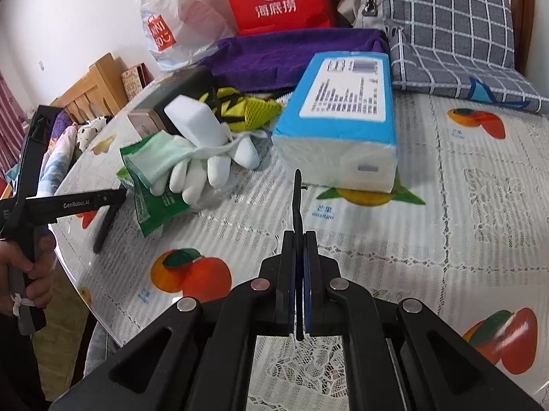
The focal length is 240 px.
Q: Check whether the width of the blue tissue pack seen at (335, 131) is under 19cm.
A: Yep.
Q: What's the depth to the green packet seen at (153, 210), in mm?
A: 185mm.
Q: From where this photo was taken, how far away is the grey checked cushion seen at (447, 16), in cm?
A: 27.2cm.
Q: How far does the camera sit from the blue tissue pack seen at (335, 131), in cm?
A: 15.6cm.
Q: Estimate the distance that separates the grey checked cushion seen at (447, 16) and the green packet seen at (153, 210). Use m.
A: 0.506m.
